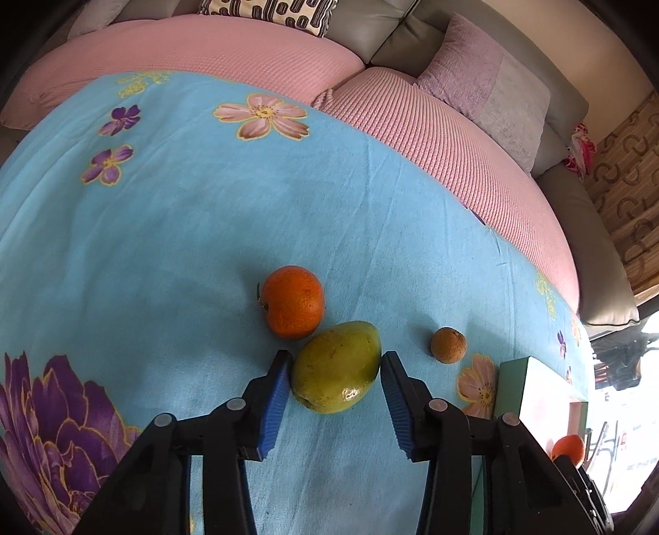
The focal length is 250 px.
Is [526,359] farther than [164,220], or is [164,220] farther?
[526,359]

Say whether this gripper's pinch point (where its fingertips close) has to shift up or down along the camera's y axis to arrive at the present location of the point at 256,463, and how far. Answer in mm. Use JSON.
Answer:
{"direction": "down", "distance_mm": 48}

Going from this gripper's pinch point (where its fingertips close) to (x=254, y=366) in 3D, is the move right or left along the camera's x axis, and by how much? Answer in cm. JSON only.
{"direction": "left", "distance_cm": 3.9}

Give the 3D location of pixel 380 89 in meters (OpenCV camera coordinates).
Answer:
(0.081, -0.353, 0.335)

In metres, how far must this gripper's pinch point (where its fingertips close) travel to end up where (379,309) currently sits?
0.044

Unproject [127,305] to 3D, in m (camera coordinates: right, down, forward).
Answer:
(-0.105, 0.008, 0.096)

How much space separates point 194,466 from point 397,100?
0.494 metres

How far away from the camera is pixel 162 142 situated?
0.131 meters

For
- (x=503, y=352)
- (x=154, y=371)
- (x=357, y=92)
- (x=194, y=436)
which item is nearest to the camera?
(x=194, y=436)

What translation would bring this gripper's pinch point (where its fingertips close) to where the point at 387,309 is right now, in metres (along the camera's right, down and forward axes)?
(0.035, -0.023, 0.028)

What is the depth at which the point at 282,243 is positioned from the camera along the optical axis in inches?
5.70

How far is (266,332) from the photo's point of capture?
125 millimetres

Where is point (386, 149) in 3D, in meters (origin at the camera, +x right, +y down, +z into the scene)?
(0.053, -0.142, 0.223)

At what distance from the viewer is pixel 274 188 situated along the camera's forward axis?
15.6cm

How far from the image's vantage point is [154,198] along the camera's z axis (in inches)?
4.68

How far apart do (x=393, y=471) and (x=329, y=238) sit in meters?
0.152

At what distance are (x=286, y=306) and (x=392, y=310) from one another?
7.7 cm

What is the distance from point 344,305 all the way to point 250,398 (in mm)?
83

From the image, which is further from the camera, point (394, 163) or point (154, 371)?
point (394, 163)

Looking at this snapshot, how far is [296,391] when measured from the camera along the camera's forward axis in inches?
4.09

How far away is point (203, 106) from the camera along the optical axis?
15.6 cm

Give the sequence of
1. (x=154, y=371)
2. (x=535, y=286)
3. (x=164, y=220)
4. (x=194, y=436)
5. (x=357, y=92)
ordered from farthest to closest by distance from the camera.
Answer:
(x=357, y=92) > (x=535, y=286) > (x=164, y=220) > (x=154, y=371) > (x=194, y=436)

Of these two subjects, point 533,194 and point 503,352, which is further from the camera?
point 533,194

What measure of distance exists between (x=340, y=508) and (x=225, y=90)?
0.339 m

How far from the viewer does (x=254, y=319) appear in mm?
124

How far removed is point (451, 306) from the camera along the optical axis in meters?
0.183

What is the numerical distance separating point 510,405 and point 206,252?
0.237 m
